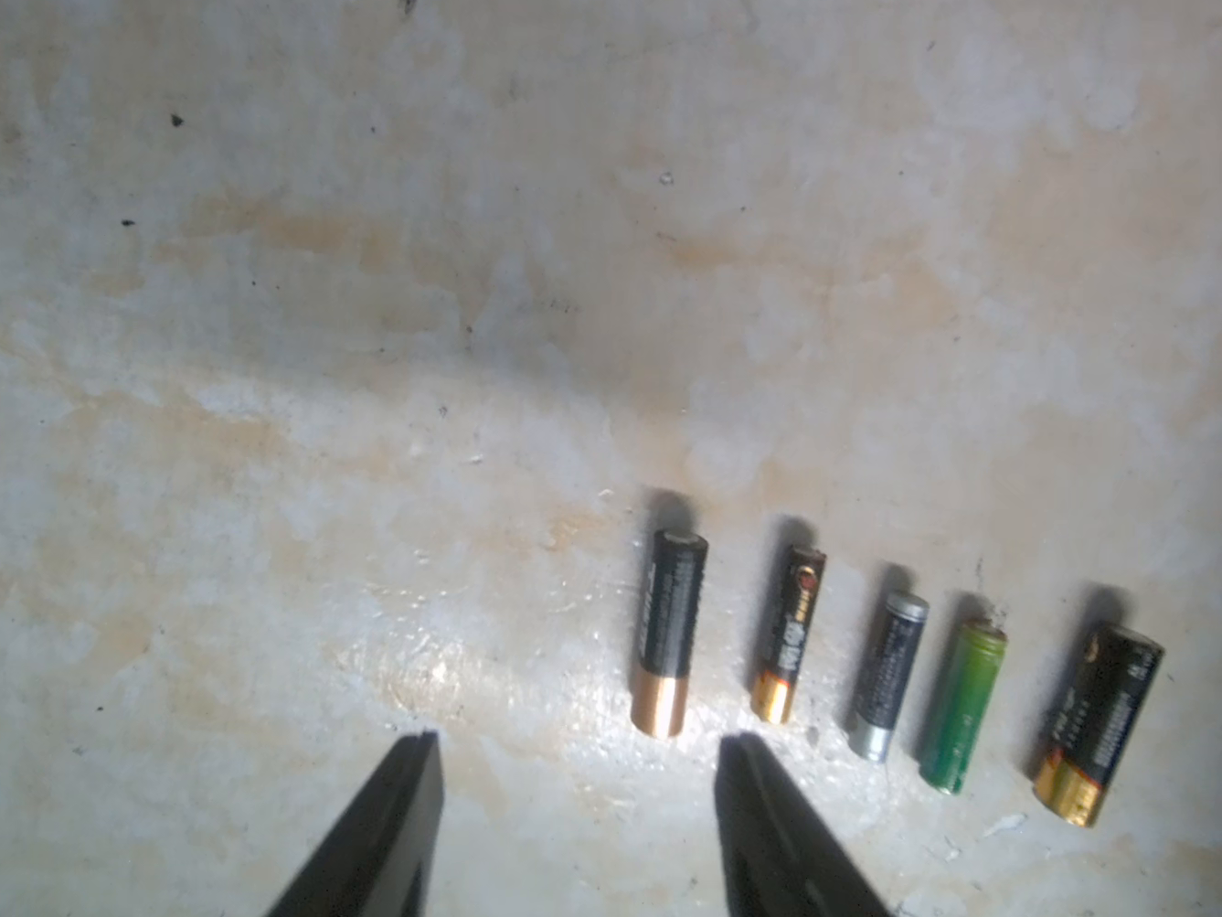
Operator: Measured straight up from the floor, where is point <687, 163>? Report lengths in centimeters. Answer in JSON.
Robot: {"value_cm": 0.0}
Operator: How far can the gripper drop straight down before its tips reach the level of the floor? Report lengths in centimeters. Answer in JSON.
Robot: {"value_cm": 6.8}
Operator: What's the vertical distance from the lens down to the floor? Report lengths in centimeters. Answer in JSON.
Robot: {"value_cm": 15.5}
